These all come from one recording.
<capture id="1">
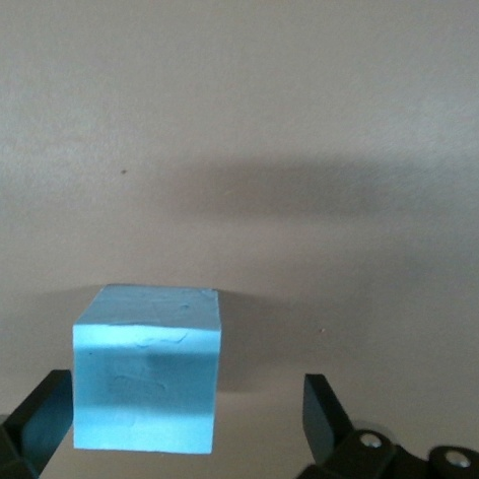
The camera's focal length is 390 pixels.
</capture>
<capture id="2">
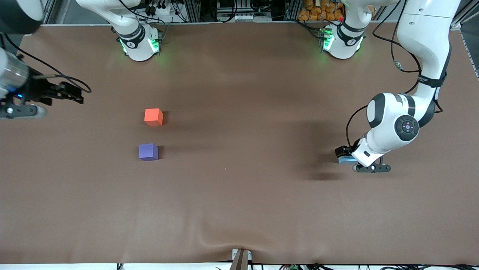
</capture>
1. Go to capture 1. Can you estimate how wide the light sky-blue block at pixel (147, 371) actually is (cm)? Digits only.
6.0
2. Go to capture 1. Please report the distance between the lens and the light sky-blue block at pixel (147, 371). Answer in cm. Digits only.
16.5
